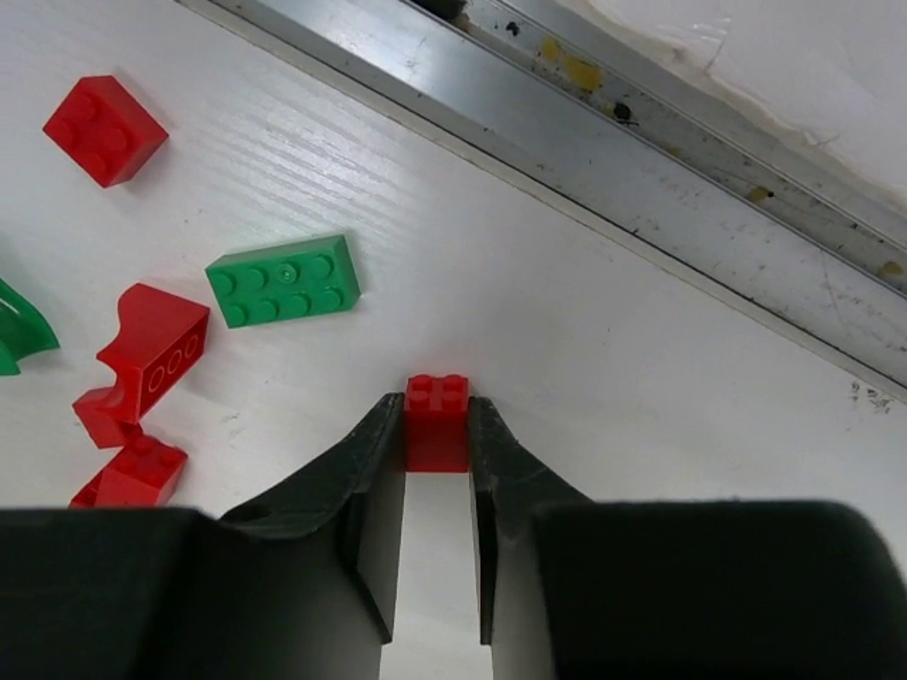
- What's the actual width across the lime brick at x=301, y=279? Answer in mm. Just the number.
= 17
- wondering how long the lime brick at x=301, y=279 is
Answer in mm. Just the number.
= 32
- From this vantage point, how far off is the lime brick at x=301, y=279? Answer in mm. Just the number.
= 128
